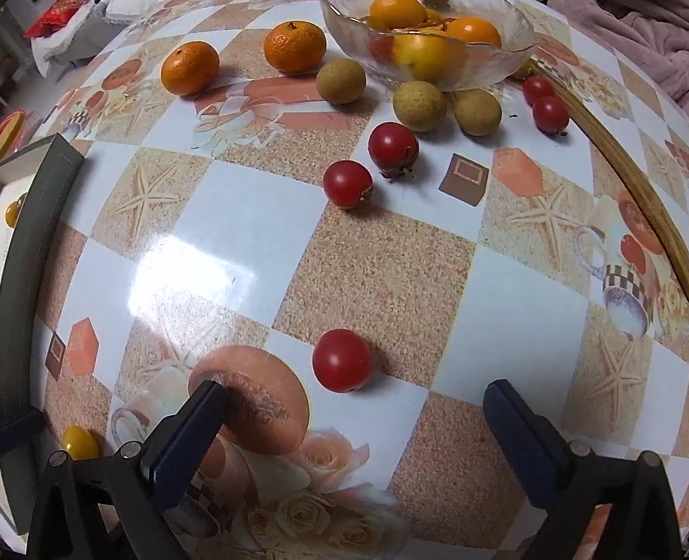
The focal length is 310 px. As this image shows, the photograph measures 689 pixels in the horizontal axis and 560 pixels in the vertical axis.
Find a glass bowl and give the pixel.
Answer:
(505, 55)

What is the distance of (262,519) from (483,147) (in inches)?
8.02

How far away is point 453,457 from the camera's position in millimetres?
101

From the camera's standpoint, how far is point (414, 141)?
4.57 inches

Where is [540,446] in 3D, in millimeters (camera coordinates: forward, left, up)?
(60, -52, -43)

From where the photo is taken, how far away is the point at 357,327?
0.116 meters

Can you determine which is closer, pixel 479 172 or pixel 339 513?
pixel 339 513

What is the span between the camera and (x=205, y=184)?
135mm

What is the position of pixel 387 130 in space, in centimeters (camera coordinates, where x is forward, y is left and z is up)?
(11.6, -1.7, 6.3)

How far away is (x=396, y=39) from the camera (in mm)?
103

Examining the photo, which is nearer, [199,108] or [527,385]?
[527,385]

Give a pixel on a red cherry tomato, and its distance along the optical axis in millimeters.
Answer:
(343, 360), 95 millimeters

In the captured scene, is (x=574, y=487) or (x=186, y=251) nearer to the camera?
(x=574, y=487)

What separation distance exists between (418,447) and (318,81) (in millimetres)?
173

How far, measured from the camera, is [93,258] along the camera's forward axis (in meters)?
0.130

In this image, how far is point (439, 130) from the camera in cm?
13.8

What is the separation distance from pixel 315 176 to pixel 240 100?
0.257 feet

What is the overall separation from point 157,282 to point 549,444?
0.531 ft

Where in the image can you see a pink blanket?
(659, 23)

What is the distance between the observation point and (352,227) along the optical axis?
0.126 metres

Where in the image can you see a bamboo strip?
[659,226]
